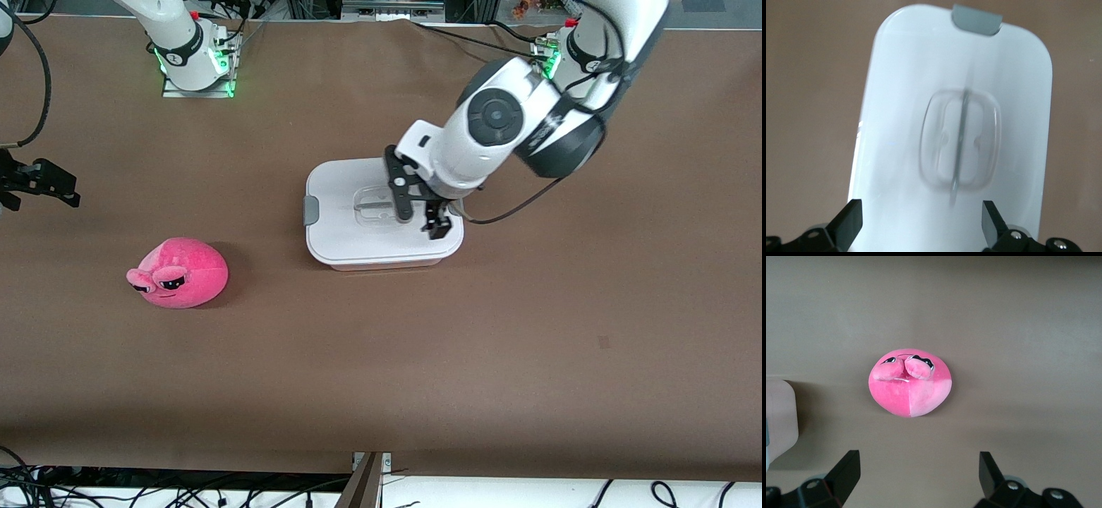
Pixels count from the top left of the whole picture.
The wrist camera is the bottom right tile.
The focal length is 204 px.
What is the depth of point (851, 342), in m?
0.531
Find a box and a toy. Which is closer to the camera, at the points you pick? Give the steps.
Box: at (779, 413), depth ≈ 47.2 cm
Toy: at (910, 387), depth ≈ 40.2 cm
Comparison: 40.2 < 47.2
Closer to the camera: toy
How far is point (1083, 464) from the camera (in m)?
0.552
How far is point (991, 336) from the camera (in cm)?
52.0
